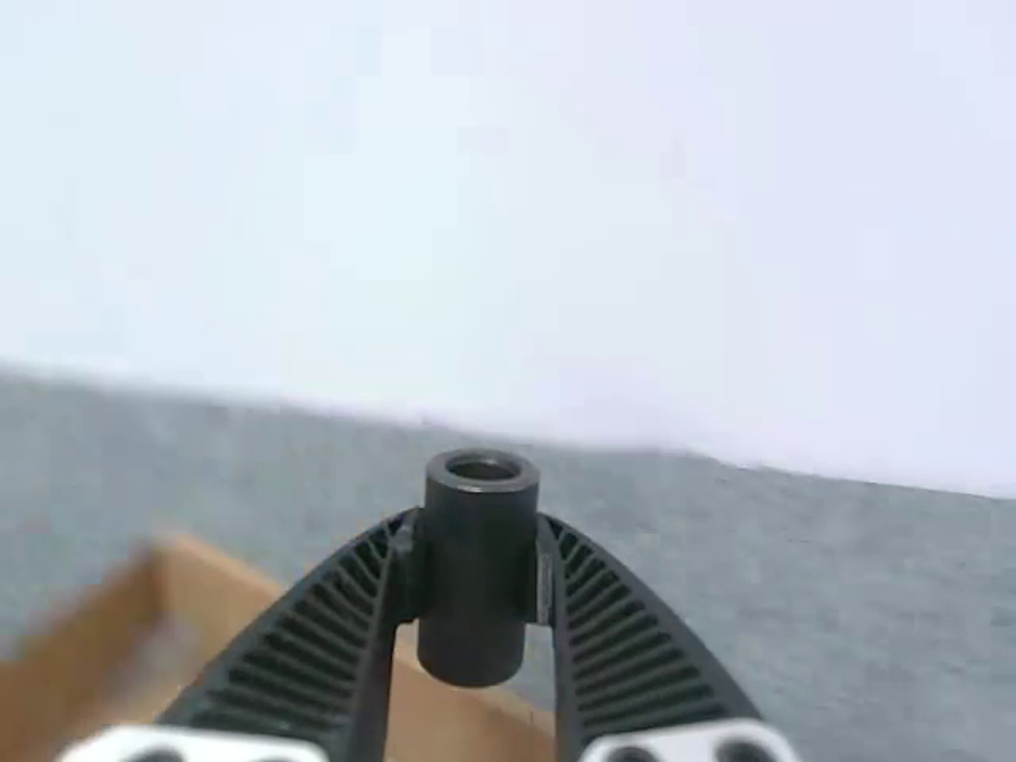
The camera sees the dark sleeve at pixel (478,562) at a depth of 113 millimeters.
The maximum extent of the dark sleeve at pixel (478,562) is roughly 39 millimeters.
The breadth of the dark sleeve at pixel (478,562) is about 19 millimeters.
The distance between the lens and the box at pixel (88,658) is 192 millimeters.
